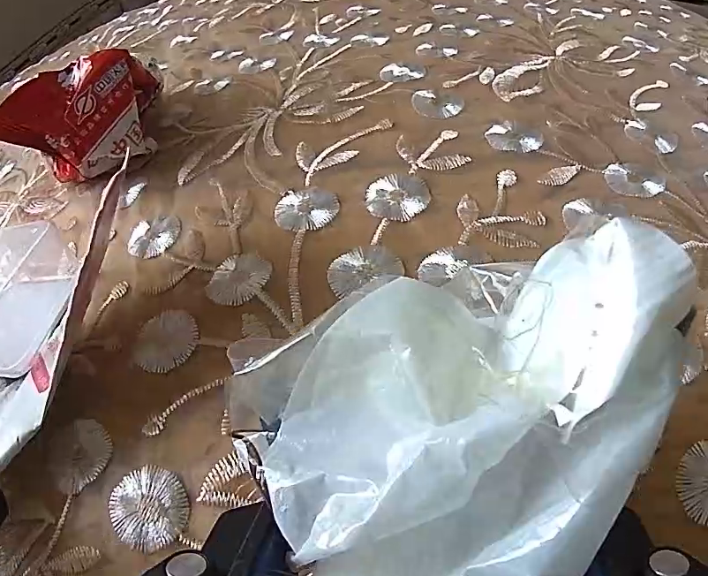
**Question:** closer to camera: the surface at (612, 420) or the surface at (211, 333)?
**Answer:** The surface at (612, 420).

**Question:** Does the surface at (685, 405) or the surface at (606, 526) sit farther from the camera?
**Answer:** The surface at (685, 405).

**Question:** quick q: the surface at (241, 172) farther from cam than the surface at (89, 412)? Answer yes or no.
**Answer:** Yes.

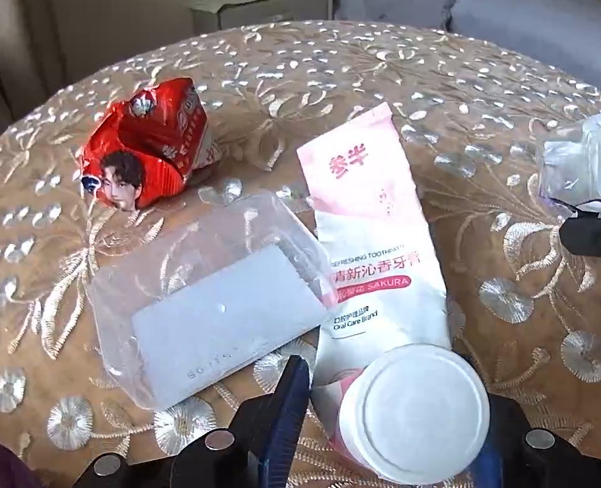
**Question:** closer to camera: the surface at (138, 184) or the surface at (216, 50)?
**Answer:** The surface at (138, 184).

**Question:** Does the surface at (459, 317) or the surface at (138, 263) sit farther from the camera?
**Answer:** The surface at (138, 263).

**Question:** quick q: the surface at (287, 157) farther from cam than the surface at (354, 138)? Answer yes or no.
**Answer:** Yes.

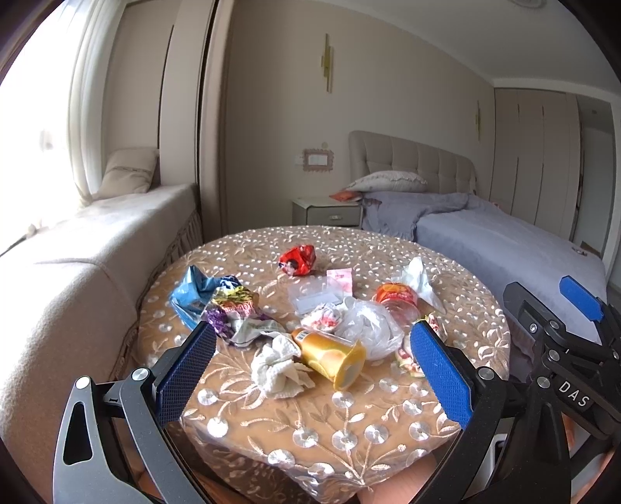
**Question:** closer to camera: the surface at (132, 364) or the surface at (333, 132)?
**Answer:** The surface at (132, 364).

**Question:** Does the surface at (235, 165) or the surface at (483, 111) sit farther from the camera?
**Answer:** The surface at (483, 111).

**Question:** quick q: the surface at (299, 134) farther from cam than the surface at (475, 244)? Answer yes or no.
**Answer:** Yes.

